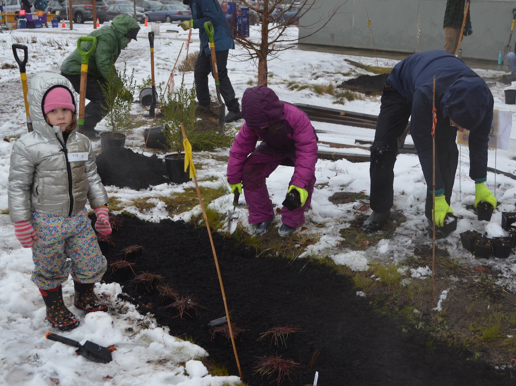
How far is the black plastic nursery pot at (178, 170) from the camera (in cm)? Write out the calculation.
Endpoints: (171, 153), (180, 183)
Actual size ≈ 34.1 cm
Apparent size = √((180 − 171)² + (183 − 153)²) = 31 px
Focal length ≈ 450 px
Distance from the camera = focal length × actual size ÷ apparent size = 450 × 34.1 ÷ 31 = 495.0 cm
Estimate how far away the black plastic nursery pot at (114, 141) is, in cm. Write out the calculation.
Endpoints: (100, 137), (126, 137)
Actual size ≈ 30.3 cm
Apparent size = 126 − 100 = 26 px
Distance from the camera = focal length × actual size ÷ apparent size = 450 × 30.3 ÷ 26 = 524.4 cm
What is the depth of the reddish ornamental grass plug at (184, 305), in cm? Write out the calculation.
Endpoints: (166, 306), (198, 306)
Actual size ≈ 20.9 cm
Apparent size = 198 − 166 = 32 px
Distance from the camera = focal length × actual size ÷ apparent size = 450 × 20.9 ÷ 32 = 293.9 cm
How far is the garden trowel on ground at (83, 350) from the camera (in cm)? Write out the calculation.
Endpoints: (46, 333), (112, 359)
Actual size ≈ 38.7 cm
Apparent size = √((112 − 46)² + (359 − 333)²) = 71 px
Distance from the camera = focal length × actual size ÷ apparent size = 450 × 38.7 ÷ 71 = 245.3 cm
